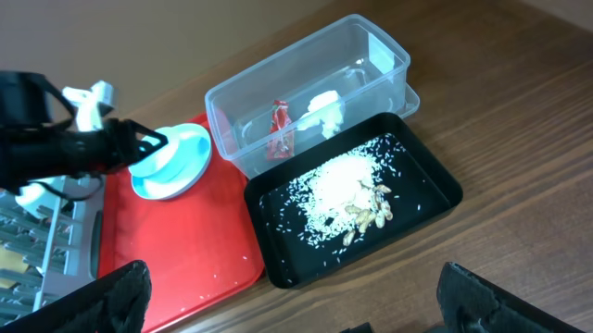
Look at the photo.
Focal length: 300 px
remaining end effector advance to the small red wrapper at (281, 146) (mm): 359
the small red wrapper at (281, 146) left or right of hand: left
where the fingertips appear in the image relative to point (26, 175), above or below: below
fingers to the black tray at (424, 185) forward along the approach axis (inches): 11.8
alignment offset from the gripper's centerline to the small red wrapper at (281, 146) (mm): left: 22, then down: 94
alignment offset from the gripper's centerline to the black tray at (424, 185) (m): right: 0.182, then down: 0.129
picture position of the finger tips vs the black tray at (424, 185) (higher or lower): lower
